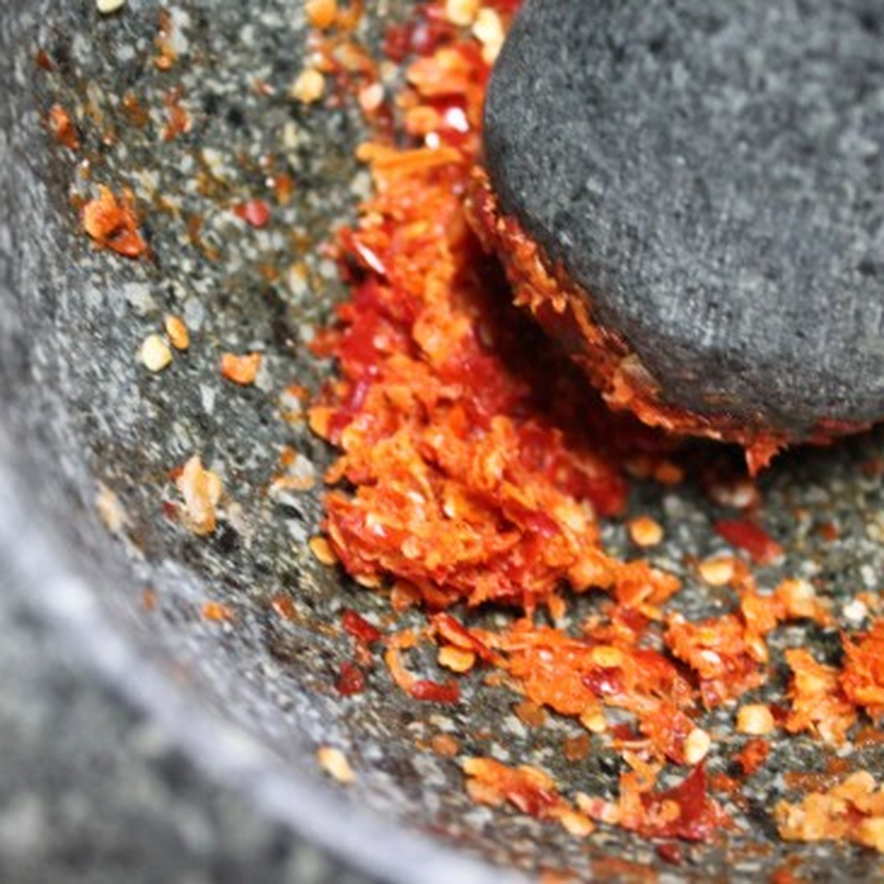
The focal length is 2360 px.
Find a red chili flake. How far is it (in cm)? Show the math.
Position in the image: (682, 810)
Endpoints: (626, 822), (720, 805)
Span in pixels = sqrt((720 - 626)**2 + (822 - 805)**2) = 96 px
Actual span ~ 1.0 cm
Distance = focal length * actual span / span in pixels = 2360 * 1.0 / 96 = 24.6 cm
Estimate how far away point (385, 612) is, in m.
0.260
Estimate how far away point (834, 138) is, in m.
0.225
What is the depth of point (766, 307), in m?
0.239
